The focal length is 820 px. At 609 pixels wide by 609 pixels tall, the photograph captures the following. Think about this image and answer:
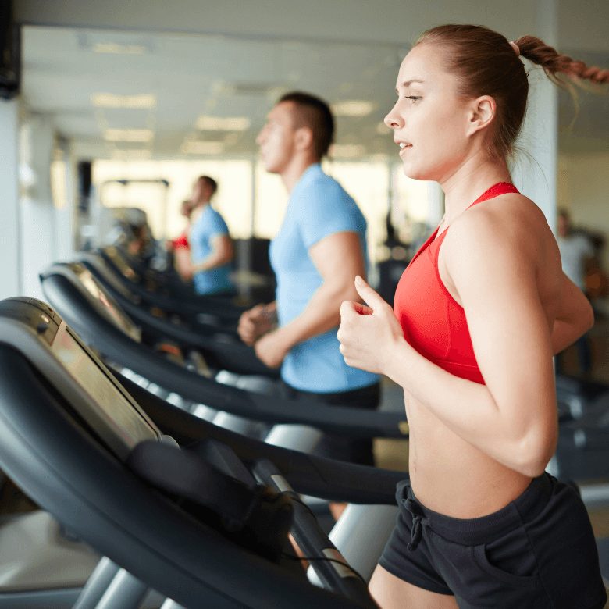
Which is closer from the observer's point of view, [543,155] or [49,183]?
[543,155]

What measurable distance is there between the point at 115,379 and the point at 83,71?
5.42m

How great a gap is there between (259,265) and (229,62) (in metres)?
5.30

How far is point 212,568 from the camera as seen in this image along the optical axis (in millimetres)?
719

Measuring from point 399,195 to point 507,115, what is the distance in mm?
9321

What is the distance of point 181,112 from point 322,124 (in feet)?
20.4

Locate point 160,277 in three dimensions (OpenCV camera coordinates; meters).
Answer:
(-0.84, -0.16, 4.73)

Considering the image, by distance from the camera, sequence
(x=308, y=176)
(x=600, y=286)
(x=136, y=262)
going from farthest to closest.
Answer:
(x=600, y=286) → (x=136, y=262) → (x=308, y=176)

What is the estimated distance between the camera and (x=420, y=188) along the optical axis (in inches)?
325

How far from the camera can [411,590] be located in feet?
3.58

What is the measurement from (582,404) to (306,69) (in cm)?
257

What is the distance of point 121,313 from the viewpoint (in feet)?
7.10

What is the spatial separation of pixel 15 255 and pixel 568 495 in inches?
126

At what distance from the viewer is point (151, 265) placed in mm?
7020

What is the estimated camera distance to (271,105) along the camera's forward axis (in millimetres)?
6469

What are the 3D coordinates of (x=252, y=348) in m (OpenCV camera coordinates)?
(-0.17, 0.14, 2.64)

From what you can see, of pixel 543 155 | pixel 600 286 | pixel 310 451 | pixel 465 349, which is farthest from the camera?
pixel 600 286

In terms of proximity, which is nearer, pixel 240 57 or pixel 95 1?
pixel 95 1

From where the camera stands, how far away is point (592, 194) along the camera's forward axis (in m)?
4.67

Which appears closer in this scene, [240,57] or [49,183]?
[240,57]

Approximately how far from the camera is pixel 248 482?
944mm

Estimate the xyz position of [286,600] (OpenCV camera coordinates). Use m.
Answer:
(-0.02, 0.26, 0.73)

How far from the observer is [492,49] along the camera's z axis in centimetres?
103
